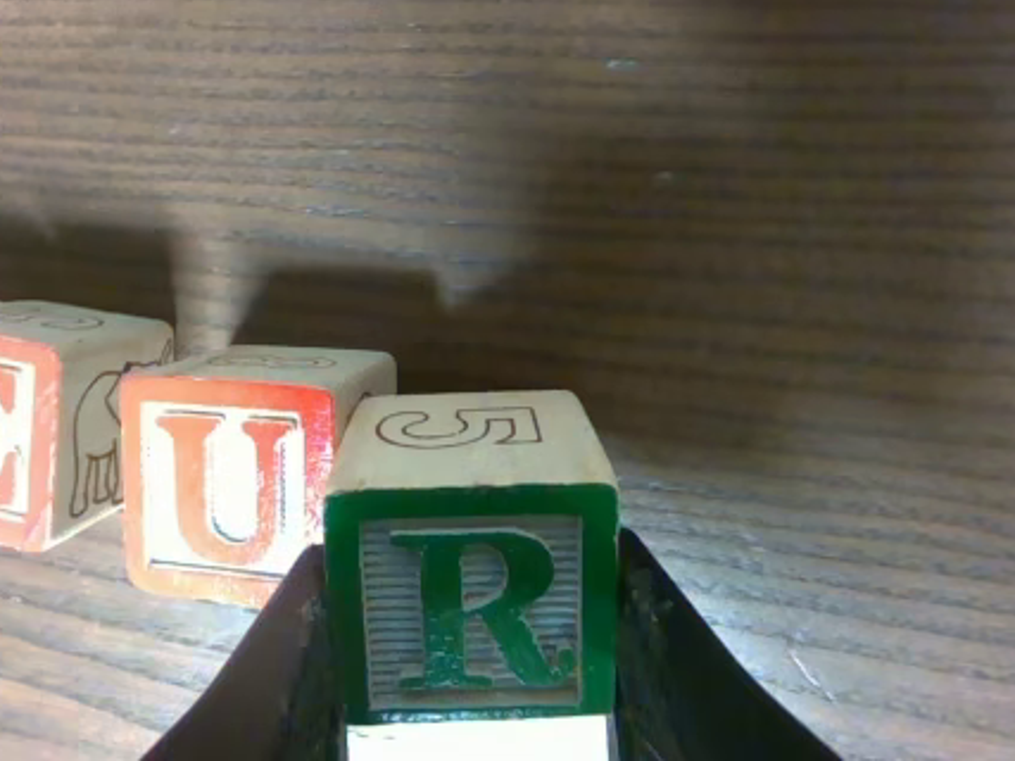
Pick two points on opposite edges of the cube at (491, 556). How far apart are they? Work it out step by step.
True size ≈ 2.9 cm
Endpoints: (326, 562), (614, 552)
Apparent size = √((614 − 326)² + (562 − 552)²) = 288 px
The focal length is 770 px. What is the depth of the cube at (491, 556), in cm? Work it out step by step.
Depth = focal length × true size ÷ apparent size = 770 × 2.9 ÷ 288 = 7.8 cm
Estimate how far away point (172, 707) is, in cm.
14.1
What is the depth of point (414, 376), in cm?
12.5
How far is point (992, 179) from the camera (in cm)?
10.5
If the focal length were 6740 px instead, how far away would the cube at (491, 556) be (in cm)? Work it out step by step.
Depth = focal length × true size ÷ apparent size = 6740 × 2.9 ÷ 288 = 67.9 cm
